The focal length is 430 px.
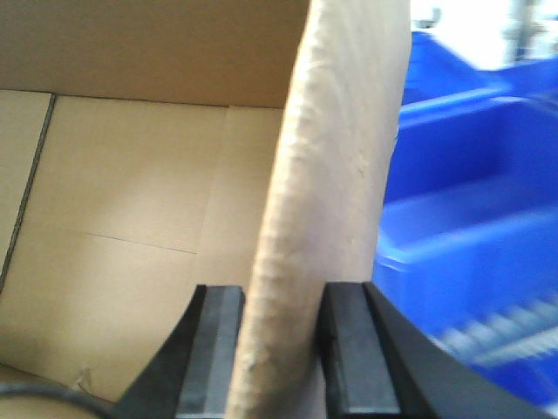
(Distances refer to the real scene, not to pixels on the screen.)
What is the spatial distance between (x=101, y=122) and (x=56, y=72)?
2.38 inches

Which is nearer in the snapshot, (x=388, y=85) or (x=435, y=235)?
(x=388, y=85)

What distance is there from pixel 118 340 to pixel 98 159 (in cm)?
15.8

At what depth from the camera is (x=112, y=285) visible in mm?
363

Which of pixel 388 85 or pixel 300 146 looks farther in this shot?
pixel 388 85

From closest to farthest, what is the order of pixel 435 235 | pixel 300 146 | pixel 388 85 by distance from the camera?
pixel 300 146 < pixel 388 85 < pixel 435 235

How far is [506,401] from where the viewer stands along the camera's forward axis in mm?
62

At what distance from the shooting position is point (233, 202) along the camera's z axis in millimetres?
352

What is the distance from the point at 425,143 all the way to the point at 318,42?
766 mm

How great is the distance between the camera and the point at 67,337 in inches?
14.25

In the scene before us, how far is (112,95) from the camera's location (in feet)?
1.267

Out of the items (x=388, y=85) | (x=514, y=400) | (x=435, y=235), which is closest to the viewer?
(x=514, y=400)

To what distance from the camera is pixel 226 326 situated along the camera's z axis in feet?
0.297

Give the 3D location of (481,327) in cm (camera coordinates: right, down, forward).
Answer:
(30.5, 20.1, 67.2)

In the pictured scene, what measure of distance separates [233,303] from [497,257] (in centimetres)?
57.4

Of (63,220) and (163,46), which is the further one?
(63,220)

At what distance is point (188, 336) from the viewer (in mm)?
89

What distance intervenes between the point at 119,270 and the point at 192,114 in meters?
0.145

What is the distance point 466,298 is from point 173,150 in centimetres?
46.9

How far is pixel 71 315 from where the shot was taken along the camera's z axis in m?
0.367

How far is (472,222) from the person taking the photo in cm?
82.0

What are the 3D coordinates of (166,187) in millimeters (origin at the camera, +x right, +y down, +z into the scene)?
(-97, -7, 372)

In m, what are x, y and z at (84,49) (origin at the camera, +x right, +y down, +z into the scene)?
(-0.141, -0.104, 0.316)
